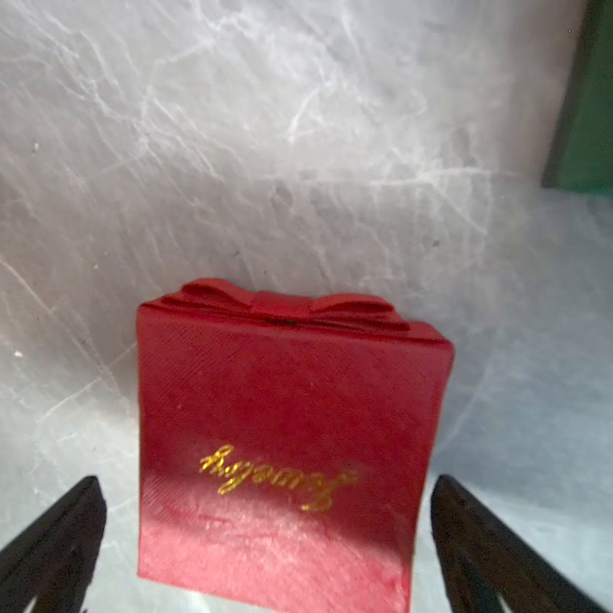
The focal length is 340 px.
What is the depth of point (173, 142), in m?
0.107
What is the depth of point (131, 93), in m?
0.107
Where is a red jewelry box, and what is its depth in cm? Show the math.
Pixel: (292, 392)
Opposite edges: (140, 433), (428, 464)
Apparent size = √((428 − 140)² + (464 − 433)²) = 290 px
Physical size ≈ 8.0 cm
Distance from the camera = focal length × physical size ÷ apparent size = 340 × 8.0 ÷ 290 = 9.4 cm
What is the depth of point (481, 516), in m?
0.076
